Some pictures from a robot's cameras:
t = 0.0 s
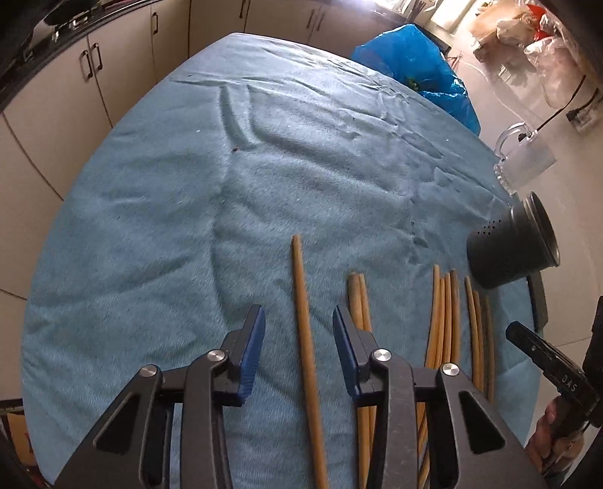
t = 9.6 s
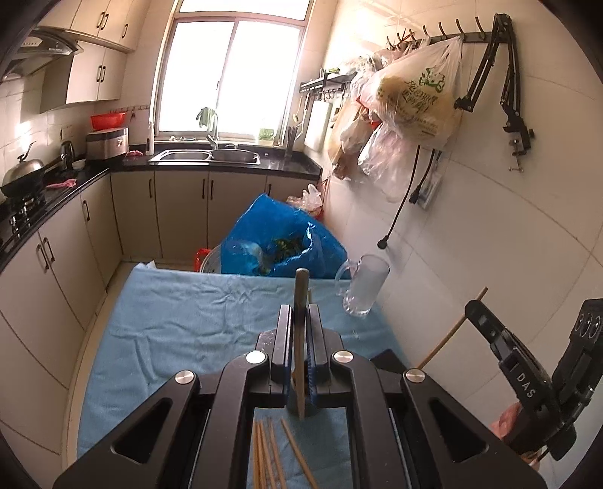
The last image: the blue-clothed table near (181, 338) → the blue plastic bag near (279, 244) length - 56.8 centimetres
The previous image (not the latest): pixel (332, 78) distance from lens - 26.4 centimetres
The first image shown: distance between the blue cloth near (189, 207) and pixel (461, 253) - 26.1 centimetres
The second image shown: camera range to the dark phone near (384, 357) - 47.2 centimetres
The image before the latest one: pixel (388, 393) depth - 5.6 centimetres
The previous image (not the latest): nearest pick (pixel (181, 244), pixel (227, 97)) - Pixel (181, 244)
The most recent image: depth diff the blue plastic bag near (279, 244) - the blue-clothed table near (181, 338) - 50.1 centimetres
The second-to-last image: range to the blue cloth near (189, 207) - 14.5 centimetres
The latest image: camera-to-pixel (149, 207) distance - 129.0 centimetres
